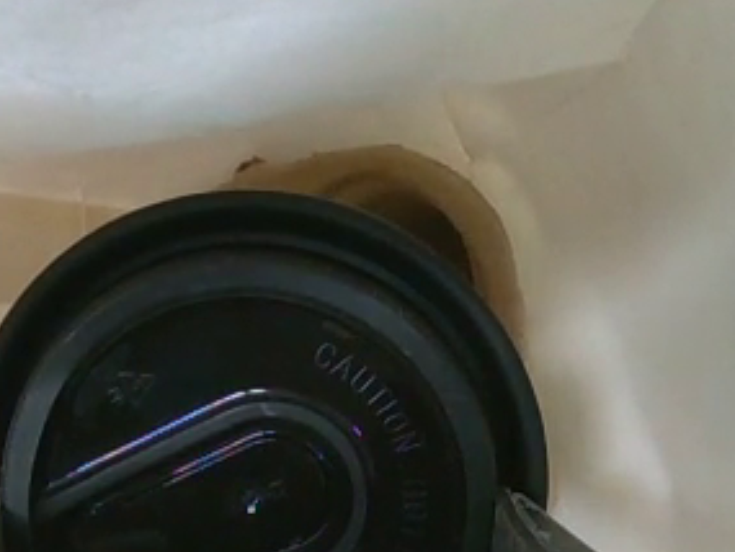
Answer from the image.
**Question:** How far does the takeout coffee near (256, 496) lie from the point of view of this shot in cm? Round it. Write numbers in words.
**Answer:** fourteen centimetres

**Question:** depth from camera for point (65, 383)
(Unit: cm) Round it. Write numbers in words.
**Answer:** fourteen centimetres

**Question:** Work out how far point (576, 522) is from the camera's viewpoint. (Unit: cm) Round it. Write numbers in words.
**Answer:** twenty-five centimetres

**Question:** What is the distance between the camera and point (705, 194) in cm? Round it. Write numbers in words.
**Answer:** twenty-three centimetres

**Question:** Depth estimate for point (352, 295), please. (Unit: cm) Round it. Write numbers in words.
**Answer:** fourteen centimetres

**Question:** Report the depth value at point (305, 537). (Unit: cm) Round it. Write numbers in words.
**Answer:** fourteen centimetres

